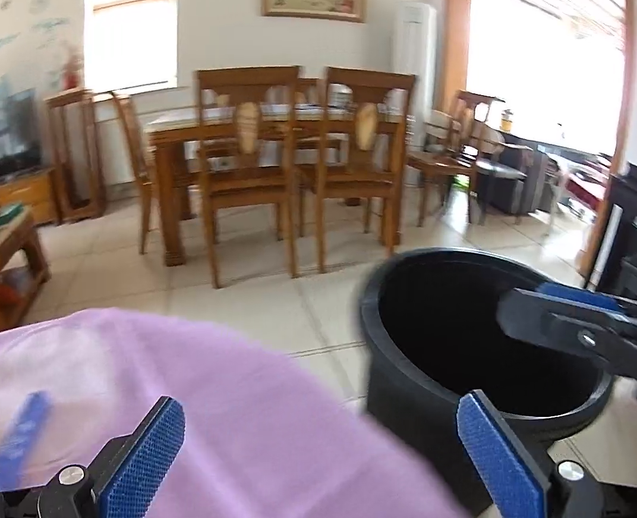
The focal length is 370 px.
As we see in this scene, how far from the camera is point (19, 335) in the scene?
10.63 inches

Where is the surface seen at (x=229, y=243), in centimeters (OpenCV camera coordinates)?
(-53.6, -9.9, 217.8)

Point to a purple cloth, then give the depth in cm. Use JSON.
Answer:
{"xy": [270, 497], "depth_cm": 17.0}

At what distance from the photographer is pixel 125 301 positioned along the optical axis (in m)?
1.61

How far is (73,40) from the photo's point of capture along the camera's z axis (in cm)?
233.5

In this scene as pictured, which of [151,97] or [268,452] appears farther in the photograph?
[151,97]

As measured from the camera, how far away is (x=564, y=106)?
3.71 meters

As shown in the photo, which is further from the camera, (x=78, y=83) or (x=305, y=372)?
(x=78, y=83)

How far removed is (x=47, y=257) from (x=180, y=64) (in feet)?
6.59

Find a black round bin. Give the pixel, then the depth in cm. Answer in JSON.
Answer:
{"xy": [424, 377], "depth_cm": 24.5}

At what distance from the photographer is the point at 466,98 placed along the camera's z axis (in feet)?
8.25

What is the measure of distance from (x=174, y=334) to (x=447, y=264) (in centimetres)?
32.0

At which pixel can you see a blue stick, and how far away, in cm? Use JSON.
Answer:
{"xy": [20, 431], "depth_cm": 18.3}

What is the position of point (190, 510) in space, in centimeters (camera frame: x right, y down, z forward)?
(-7.2, 13.7, 15.9)

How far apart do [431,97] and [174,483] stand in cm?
378.9

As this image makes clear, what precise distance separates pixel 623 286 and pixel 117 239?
9.434 feet

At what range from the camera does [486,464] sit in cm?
8.0

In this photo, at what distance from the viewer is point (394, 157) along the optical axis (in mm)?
1752

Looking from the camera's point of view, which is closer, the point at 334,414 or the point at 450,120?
the point at 334,414

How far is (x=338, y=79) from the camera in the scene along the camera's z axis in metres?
1.43
